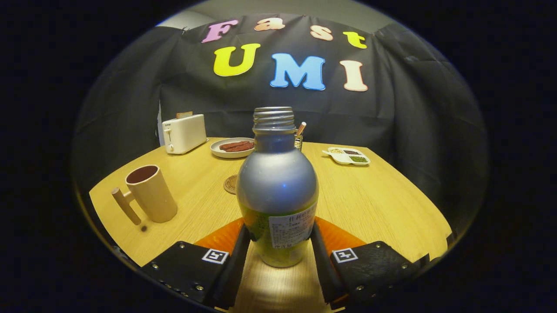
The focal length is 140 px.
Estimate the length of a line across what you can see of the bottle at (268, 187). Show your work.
Real size: about 5.5 cm
Edge pixels: (236, 187), (317, 187)
Size in the image = 317 - 236 = 81 px
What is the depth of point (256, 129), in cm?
8.5
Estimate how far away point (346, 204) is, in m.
0.260
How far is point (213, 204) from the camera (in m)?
0.254
